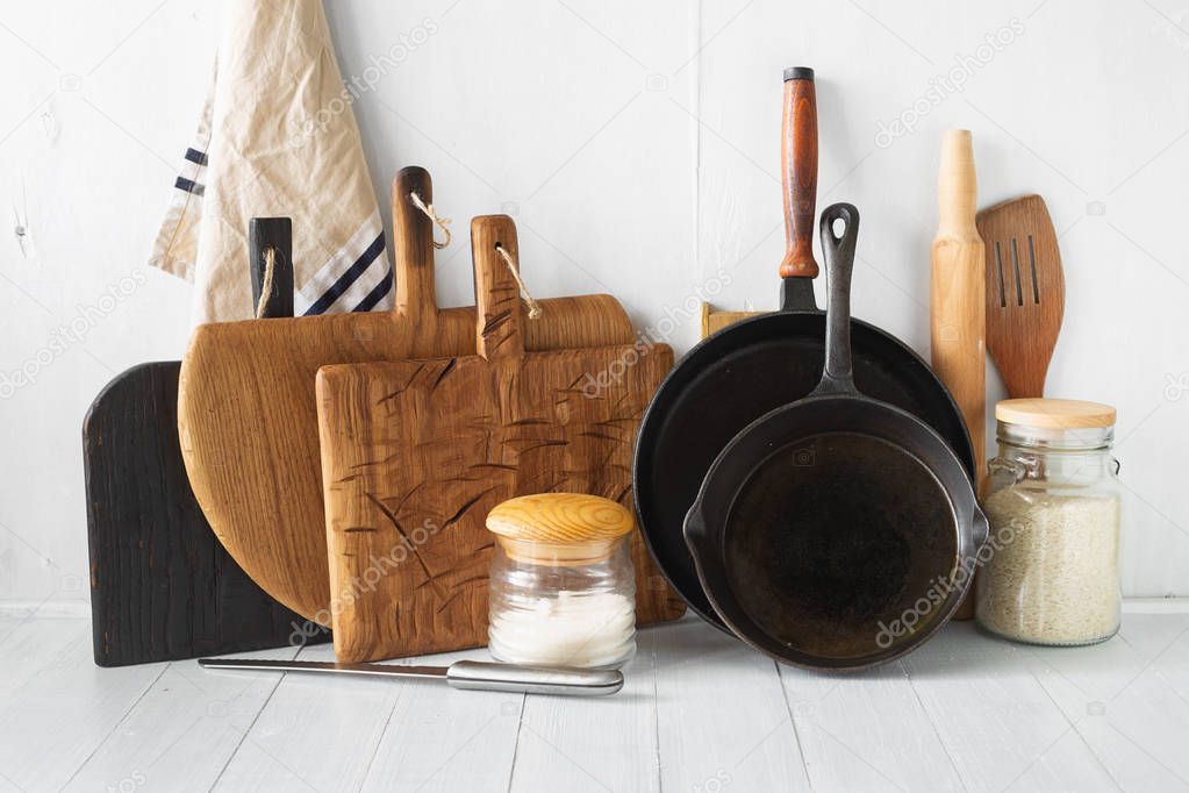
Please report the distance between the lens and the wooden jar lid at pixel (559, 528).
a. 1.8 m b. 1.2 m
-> b.
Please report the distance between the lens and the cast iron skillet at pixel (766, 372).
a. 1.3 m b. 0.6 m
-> a.
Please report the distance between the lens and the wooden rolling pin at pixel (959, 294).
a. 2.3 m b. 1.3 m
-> b.
